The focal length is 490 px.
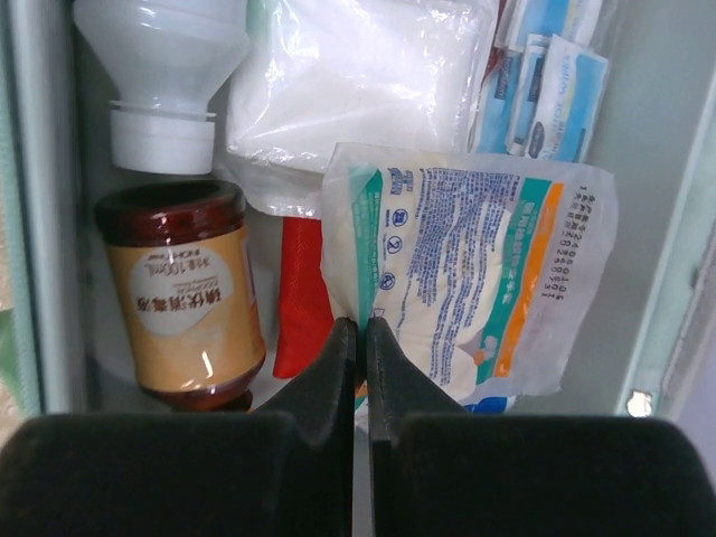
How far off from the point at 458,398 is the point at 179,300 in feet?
0.357

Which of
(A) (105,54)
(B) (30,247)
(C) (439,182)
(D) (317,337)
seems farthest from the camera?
(D) (317,337)

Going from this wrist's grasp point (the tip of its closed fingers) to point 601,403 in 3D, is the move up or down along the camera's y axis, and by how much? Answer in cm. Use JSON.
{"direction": "down", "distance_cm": 4.4}

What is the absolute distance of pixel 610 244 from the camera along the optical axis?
18.4cm

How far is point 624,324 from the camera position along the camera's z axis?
0.208 m

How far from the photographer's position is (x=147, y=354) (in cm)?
14.9

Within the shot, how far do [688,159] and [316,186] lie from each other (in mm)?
143

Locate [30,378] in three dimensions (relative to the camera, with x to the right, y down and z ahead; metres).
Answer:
(-0.070, 0.024, 0.104)

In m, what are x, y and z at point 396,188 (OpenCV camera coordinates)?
(0.011, -0.024, 0.145)

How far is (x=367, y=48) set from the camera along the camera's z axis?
0.500ft

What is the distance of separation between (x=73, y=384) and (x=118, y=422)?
0.110 m

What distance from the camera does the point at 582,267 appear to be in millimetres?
186

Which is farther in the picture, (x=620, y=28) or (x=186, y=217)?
(x=620, y=28)

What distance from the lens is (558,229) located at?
0.176 meters

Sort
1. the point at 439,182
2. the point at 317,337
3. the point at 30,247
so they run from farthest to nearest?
the point at 317,337
the point at 439,182
the point at 30,247

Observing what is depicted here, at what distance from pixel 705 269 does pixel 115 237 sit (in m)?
0.218

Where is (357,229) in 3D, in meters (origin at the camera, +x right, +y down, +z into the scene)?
(0.000, -0.011, 0.142)

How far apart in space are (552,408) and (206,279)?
0.601 feet

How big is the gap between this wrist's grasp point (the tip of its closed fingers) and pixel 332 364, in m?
0.047

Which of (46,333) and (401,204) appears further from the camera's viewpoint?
(401,204)

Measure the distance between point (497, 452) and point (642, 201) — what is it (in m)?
0.204

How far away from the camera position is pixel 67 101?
129 millimetres

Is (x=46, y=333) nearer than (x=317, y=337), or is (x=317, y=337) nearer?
(x=46, y=333)

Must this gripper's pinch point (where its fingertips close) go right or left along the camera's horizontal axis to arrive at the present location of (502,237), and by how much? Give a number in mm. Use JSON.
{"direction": "right", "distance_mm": 49}

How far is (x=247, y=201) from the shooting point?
0.591 ft

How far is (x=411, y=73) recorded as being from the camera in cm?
15.7

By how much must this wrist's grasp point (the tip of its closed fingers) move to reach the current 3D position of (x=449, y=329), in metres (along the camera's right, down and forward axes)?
(0.031, 0.004, 0.023)
